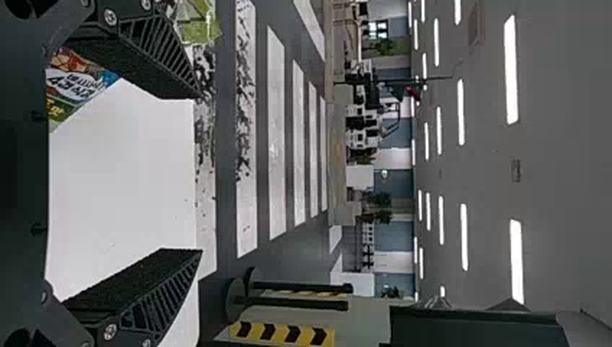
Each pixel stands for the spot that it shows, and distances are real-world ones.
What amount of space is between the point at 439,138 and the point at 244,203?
7.10 metres

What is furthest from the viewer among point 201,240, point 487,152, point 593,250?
point 487,152

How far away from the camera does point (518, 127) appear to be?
3594 millimetres

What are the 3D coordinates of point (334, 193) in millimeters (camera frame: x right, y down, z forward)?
(515, 463, 6983)

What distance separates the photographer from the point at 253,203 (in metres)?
2.85

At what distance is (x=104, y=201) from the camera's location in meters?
0.45

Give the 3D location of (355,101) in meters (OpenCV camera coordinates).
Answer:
(1.308, -2.046, 9.149)

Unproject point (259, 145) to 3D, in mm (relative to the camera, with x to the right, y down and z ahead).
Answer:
(-495, -256, 3001)

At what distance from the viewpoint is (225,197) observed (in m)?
2.35

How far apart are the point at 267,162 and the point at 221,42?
4.163ft

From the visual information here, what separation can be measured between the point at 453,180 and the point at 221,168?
234.48 inches

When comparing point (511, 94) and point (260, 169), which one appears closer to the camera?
point (260, 169)

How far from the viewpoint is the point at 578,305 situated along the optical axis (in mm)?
2549

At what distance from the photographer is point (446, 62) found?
720.0 centimetres

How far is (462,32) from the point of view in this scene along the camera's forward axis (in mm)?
5879

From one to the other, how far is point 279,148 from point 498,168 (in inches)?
117.87

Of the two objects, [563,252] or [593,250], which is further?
[563,252]

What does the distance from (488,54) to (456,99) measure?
1.94 meters

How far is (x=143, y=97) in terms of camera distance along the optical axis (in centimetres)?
53.3

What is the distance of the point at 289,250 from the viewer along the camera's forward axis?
3.88 m

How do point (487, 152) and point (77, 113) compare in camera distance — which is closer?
point (77, 113)

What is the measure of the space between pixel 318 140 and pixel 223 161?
354.0 centimetres

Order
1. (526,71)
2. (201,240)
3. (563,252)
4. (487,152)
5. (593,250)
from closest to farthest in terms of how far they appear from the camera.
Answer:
(201,240)
(593,250)
(563,252)
(526,71)
(487,152)
